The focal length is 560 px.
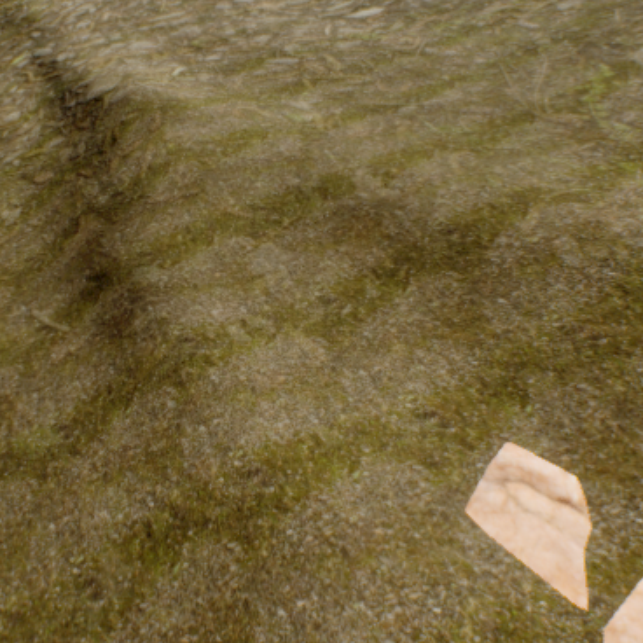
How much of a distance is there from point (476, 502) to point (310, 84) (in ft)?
49.3

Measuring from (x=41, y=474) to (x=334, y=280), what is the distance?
6973 mm

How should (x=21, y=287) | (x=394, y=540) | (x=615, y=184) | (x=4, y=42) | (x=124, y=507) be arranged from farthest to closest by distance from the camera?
(x=4, y=42) → (x=21, y=287) → (x=615, y=184) → (x=124, y=507) → (x=394, y=540)

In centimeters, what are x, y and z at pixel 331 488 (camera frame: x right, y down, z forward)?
(7, 247, 874)

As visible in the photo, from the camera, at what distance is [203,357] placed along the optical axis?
10638 millimetres

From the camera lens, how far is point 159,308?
11574 mm

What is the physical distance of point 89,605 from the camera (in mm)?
8253

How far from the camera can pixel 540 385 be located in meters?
9.98

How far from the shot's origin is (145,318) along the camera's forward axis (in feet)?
37.8

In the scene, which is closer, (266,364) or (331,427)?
(331,427)

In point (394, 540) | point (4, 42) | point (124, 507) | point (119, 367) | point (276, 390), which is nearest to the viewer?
point (394, 540)

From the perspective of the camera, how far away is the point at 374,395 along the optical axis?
1015 centimetres

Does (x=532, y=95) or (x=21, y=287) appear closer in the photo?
(x=21, y=287)

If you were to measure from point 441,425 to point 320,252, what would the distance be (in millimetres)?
4867

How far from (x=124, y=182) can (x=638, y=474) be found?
1339 centimetres

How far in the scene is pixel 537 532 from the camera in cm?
833

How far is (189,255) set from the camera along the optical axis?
1281cm

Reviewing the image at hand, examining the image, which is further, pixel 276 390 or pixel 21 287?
pixel 21 287

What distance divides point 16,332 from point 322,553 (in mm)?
9272

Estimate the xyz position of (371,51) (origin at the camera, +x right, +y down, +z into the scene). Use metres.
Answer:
(1.73, -9.99, 20.37)

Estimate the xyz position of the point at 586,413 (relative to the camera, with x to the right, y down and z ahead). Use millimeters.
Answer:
(3992, 1364, 9552)

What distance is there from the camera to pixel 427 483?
8.92m

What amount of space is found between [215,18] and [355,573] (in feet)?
82.1
